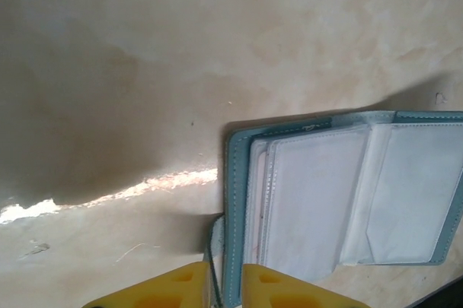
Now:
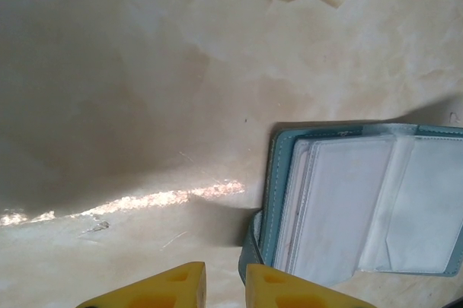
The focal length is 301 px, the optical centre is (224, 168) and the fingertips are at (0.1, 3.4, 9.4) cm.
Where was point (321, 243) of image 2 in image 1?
[293, 243]
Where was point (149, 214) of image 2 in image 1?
[94, 230]
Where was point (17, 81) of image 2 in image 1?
out of view
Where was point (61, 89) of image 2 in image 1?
out of view
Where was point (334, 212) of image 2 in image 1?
[304, 211]
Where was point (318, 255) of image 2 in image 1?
[291, 256]
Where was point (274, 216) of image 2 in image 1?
[236, 221]
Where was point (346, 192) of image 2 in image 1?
[316, 189]
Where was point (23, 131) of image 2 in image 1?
out of view
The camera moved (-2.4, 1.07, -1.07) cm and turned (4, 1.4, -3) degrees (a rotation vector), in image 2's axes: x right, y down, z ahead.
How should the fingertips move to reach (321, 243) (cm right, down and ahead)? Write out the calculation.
Same point in image 1: (293, 243)
Lens distortion: small
With the camera's turn undone = (293, 243) rotated by (-4, -1.4, 3) degrees = (282, 269)
Parallax in x = 282 - 321 = -39 px
Pixels from centre = 282 - 224 = 58 px
Depth = (focal length * move right - pixels from centre * move ahead) / parallax = (301 * (-2.4) - 58 * (-1.07)) / (-39) = (-722.4 - (-62.06)) / (-39) = -660.34 / (-39) = 16.9 cm
Right of the camera = (x - centre x) * depth / focal length = (321 - 224) * 16.9 / 301 = 5.4 cm
Down from the camera = (y - centre y) * depth / focal length = (243 - 168) * 16.9 / 301 = 4.2 cm
Offset = (right, down, depth) - fingertips = (5.4, 4.2, 16.9) - (0.1, 3.4, 9.4) = (5.3, 0.8, 7.5) cm
If I closed now, would that point be between the fingertips? no
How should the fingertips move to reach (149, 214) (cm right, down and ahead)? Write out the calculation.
Same point in image 1: (94, 230)
Lens distortion: small
With the camera's turn undone = (94, 230) rotated by (-4, -1.4, 3) degrees = (79, 246)
Parallax in x = 79 - 149 = -70 px
Pixels from centre = 79 - 224 = -145 px
Depth = (focal length * move right - pixels from centre * move ahead) / parallax = (301 * (-2.4) - (-145) * (-1.07)) / (-70) = (-722.4 - 155.15) / (-70) = -877.55 / (-70) = 12.5 cm
Right of the camera = (x - centre x) * depth / focal length = (149 - 224) * 12.5 / 301 = -3.1 cm
Down from the camera = (y - centre y) * depth / focal length = (214 - 168) * 12.5 / 301 = 1.9 cm
Offset = (right, down, depth) - fingertips = (-3.1, 1.9, 12.5) - (0.1, 3.4, 9.4) = (-3.2, -1.5, 3.1) cm
If I closed now, would that point be between the fingertips? no
